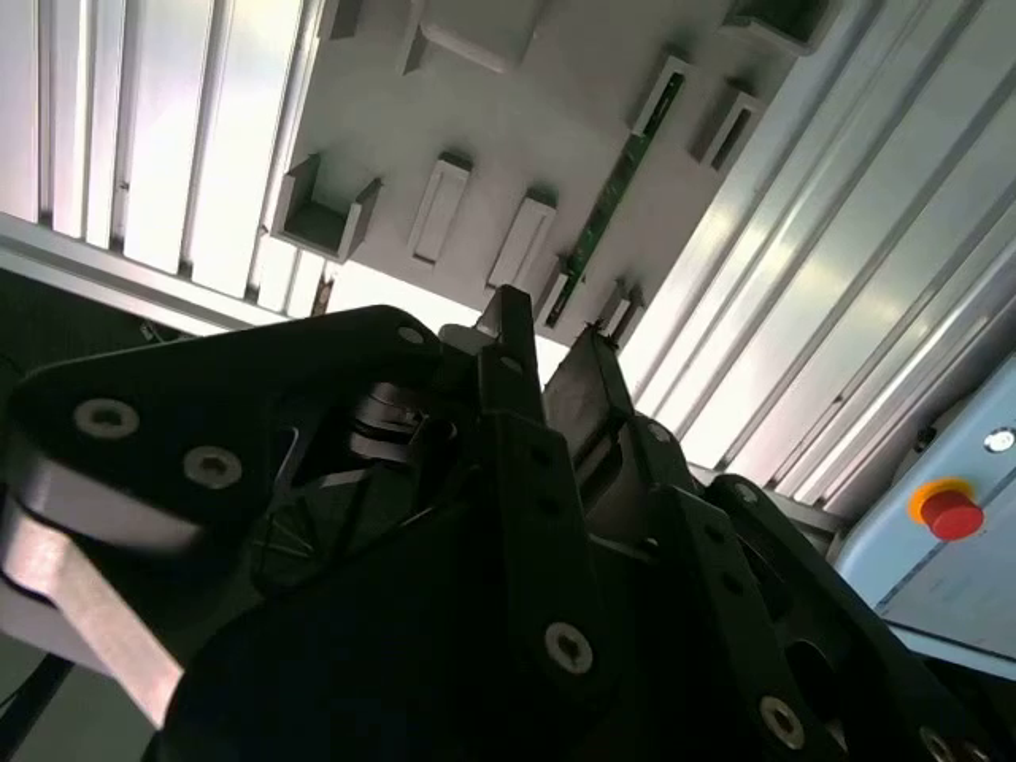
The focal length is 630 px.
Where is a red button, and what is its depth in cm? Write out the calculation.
Pixel: (950, 515)
Edges: (932, 496), (970, 534)
Apparent span = √((970 - 932)² + (534 - 496)²) = 54 px
Actual span ≈ 3.0 cm
Distance from the camera = focal length · actual span / apparent span = 630 · 3.0 / 54 = 35.0 cm
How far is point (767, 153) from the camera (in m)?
0.317
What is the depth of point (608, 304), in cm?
34.8
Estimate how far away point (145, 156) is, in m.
0.333
